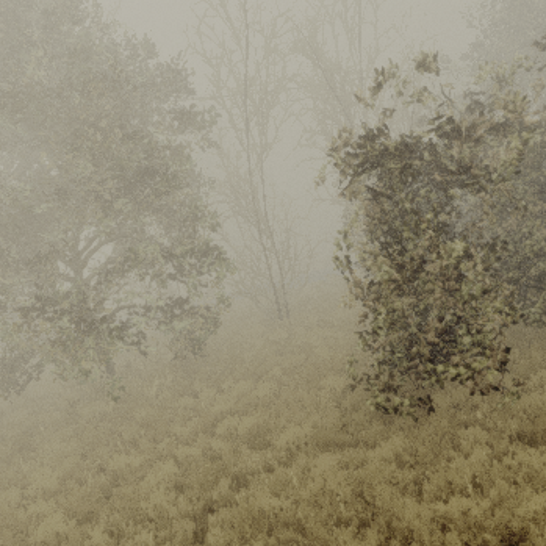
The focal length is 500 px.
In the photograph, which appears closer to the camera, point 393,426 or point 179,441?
point 393,426

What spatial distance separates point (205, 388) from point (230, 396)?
0.81m

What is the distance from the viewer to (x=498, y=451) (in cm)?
709

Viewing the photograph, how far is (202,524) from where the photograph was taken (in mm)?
7523

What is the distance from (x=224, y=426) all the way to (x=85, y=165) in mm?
7404

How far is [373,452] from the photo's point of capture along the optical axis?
7645 mm

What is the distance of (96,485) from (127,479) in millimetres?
557

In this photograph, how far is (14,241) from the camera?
47.7 ft

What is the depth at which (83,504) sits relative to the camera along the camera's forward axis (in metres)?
7.92

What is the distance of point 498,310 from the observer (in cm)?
764

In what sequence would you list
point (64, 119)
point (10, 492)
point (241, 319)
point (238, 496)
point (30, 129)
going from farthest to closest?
point (241, 319) > point (30, 129) > point (64, 119) > point (10, 492) > point (238, 496)

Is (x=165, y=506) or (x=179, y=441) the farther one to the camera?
(x=179, y=441)

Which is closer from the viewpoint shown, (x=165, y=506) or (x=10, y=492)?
(x=165, y=506)

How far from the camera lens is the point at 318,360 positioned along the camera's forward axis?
43.7 ft

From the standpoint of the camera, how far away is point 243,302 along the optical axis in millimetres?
27612

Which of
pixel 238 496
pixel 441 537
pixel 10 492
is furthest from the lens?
pixel 10 492

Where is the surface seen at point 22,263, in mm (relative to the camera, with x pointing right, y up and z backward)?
(-7201, 300, -14501)

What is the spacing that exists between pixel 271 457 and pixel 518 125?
777 centimetres

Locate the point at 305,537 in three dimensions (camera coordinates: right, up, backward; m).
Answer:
(0.43, -3.42, -6.70)

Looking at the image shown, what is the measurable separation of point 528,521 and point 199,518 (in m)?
4.40

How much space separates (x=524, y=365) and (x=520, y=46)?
17459 mm
